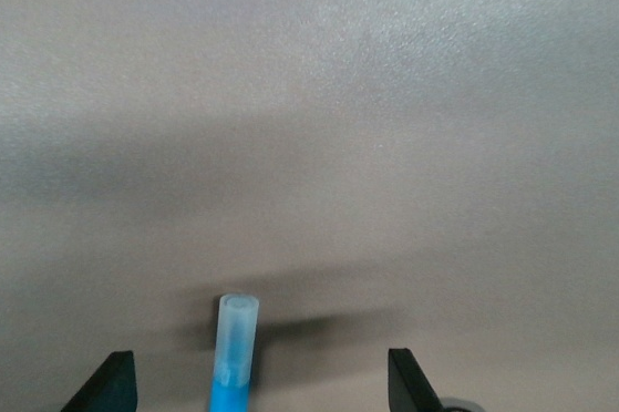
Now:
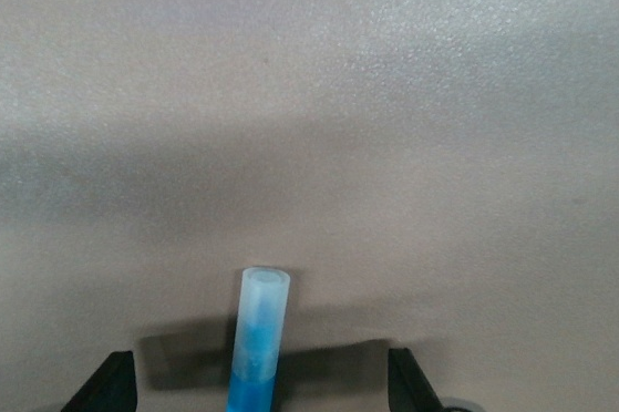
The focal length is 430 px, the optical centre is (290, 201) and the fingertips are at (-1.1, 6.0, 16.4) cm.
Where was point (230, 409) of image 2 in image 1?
[213, 410]
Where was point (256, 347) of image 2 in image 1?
[232, 361]
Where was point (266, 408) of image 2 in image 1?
[243, 408]
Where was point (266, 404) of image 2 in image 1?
[243, 405]
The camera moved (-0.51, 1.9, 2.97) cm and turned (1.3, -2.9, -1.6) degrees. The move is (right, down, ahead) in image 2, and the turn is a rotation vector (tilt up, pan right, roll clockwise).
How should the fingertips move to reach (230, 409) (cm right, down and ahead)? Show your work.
Match in image 1: (213, 410)
Lens distortion: small
With the camera's turn undone = (213, 410) rotated by (-1.3, 2.9, 1.6) degrees = (229, 418)
Parallax in y = 418 - 409 = 9 px, too small to triangulate
Estimated depth ≈ 14.5 cm
Right of the camera = (x - centre x) · depth / focal length = (230 - 290) · 14.5 / 430 = -2.0 cm
Down from the camera = (y - centre y) · depth / focal length = (409 - 201) · 14.5 / 430 = 7.0 cm
From the fingertips = (right, down, depth) - fingertips = (-2.0, 7.0, 14.5) - (-1.1, 6.0, 16.4) = (-0.9, 1.0, -1.9) cm
Between the fingers? yes
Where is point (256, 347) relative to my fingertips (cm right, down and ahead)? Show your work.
Match in image 1: (232, 361)
Lens distortion: small
With the camera's turn undone = (232, 361) rotated by (-1.3, 2.9, 1.6) degrees = (249, 370)
Parallax in y = 370 - 347 = 23 px
Pixels from centre = 370 - 201 = 169 px
Depth = (focal length · move down - pixels from centre · move ahead) / parallax = (430 · 1.9 - 169 · 2.97) / 23 = (817 - 501.93) / 23 = 315.07 / 23 = 13.7 cm
Right of the camera = (x - centre x) · depth / focal length = (256 - 290) · 13.7 / 430 = -1.1 cm
Down from the camera = (y - centre y) · depth / focal length = (347 - 201) · 13.7 / 430 = 4.7 cm
From the fingertips = (right, down, depth) - fingertips = (-1.1, 4.7, 13.7) - (-1.1, 6.0, 16.4) = (0.0, -1.3, -2.7) cm
Between the fingers? maybe
